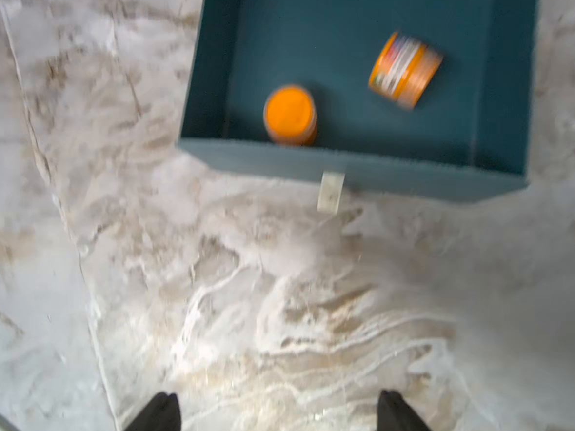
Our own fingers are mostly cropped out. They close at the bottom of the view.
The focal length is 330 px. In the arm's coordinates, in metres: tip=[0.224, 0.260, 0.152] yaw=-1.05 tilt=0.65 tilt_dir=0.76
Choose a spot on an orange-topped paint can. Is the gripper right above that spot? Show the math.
Orange-topped paint can: pixel (289, 114)
Where the gripper would land: (315, 335)
Offset right in the image ≈ -0.011 m
Offset up in the image ≈ 0.131 m
Image right, in the arm's axes = (cos(yaw), sin(yaw)) = (cos(-1.05), sin(-1.05)) = (0.498, -0.867)
Image up, in the arm's axes = (-sin(yaw), cos(yaw)) = (0.867, 0.498)
Move = offset right * image right + offset up * image up = -0.011 * (0.498, -0.867) + 0.131 * (0.867, 0.498) = (0.108, 0.075) m
New position = tip + move = (0.224, 0.260) + (0.108, 0.075) = (0.332, 0.335) m
Length of the move = sqrt(0.108^2 + 0.075^2) = 0.131 m
Lined up (within 0.02 m)? 0.131 >= 0.02, so no
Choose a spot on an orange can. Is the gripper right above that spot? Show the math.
Orange can: pixel (406, 63)
Where the gripper would land: (315, 335)
Offset right in the image ≈ 0.062 m
Offset up in the image ≈ 0.160 m
Image right, in the arm's axes = (cos(yaw), sin(yaw)) = (cos(-1.05), sin(-1.05)) = (0.498, -0.867)
Image up, in the arm's axes = (-sin(yaw), cos(yaw)) = (0.867, 0.498)
Move = offset right * image right + offset up * image up = 0.062 * (0.498, -0.867) + 0.160 * (0.867, 0.498) = (0.170, 0.026) m
New position = tip + move = (0.224, 0.260) + (0.170, 0.026) = (0.394, 0.286) m
Length of the move = sqrt(0.170^2 + 0.026^2) = 0.172 m
Lined up (within 0.02 m)? 0.172 >= 0.02, so no
